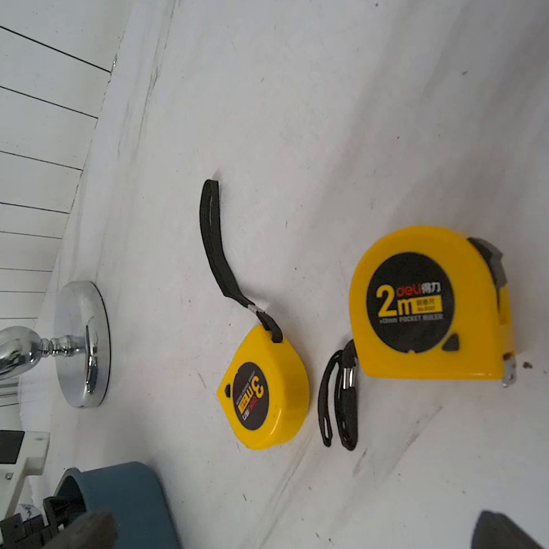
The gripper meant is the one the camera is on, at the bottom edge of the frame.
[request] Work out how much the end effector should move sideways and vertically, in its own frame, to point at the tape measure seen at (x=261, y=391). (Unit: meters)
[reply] left by 0.019m; down by 0.035m
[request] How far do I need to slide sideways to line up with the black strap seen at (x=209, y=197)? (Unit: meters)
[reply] left by 0.062m
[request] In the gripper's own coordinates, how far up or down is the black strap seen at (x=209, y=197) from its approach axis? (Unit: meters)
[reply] up by 0.040m
